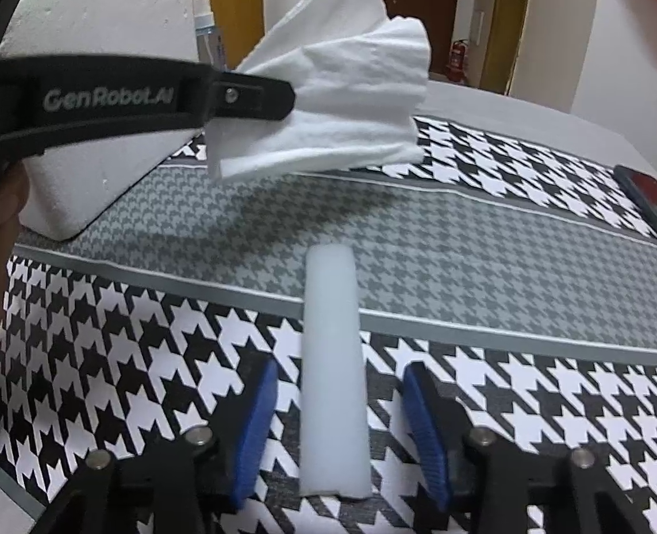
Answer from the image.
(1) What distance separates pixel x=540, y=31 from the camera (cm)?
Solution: 114.4 cm.
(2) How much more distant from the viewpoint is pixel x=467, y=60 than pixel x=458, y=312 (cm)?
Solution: 263.8 cm.
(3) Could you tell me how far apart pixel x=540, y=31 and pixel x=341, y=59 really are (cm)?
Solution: 172.4 cm.
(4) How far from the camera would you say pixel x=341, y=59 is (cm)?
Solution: 14.0 cm.
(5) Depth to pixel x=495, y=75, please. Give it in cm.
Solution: 217.5 cm.
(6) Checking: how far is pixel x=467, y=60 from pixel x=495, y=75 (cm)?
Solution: 81.7 cm.
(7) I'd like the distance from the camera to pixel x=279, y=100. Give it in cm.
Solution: 13.4 cm.
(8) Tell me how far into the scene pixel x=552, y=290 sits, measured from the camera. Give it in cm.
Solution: 15.7 cm.
